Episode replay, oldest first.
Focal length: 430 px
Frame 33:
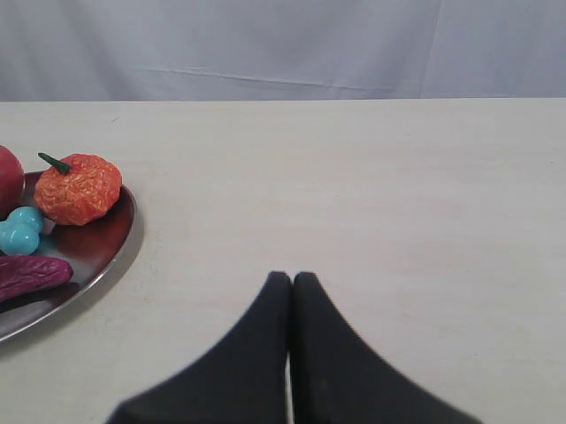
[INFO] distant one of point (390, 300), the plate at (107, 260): the plate at (107, 260)
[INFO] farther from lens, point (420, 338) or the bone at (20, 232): the bone at (20, 232)
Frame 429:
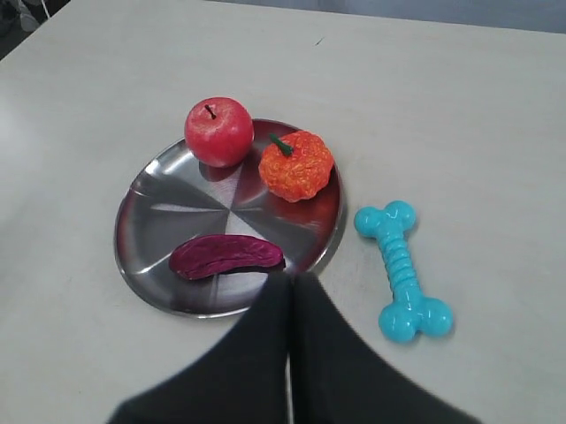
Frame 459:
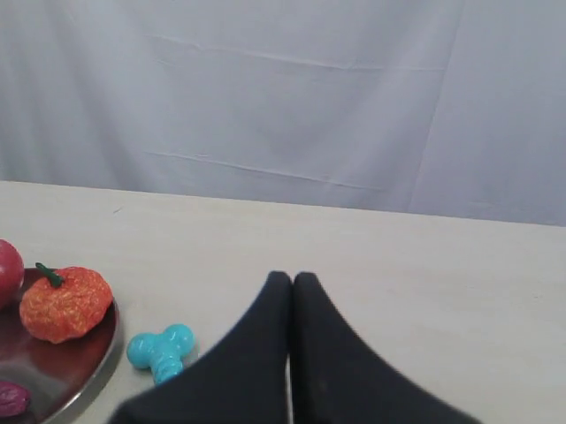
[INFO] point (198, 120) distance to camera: 38 inches
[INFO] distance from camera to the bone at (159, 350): 15 inches
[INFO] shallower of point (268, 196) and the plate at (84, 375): the plate at (84, 375)
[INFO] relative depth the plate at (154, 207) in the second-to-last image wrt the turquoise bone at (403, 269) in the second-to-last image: 5 inches
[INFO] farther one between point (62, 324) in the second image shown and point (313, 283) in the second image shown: point (62, 324) in the second image shown
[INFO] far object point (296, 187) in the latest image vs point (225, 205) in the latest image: point (296, 187) in the latest image
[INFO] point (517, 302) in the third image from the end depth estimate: 13 inches
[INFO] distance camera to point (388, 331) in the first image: 12 inches
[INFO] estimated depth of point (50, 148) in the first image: 24 inches
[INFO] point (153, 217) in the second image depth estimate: 20 inches
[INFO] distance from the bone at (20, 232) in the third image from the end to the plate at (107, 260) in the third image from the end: 4 inches
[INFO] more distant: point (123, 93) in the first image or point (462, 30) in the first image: point (123, 93) in the first image
